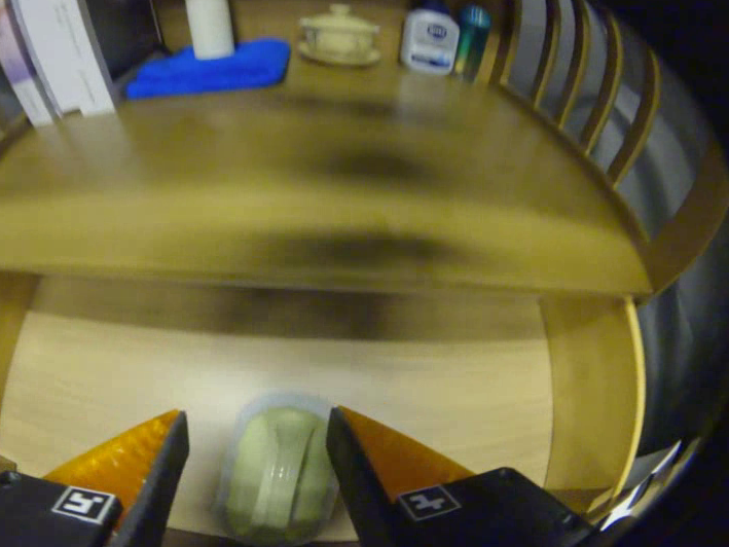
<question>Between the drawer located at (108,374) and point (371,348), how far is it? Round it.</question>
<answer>Approximately 21 centimetres.</answer>
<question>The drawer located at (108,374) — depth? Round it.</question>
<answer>Approximately 19 centimetres.</answer>
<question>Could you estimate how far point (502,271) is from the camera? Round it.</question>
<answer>Approximately 15 centimetres.</answer>
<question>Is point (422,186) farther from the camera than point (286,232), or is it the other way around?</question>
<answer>Point (422,186).</answer>
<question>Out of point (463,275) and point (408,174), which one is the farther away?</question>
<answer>Point (408,174).</answer>
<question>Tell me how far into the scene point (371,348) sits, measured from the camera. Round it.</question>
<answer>Approximately 25 centimetres.</answer>
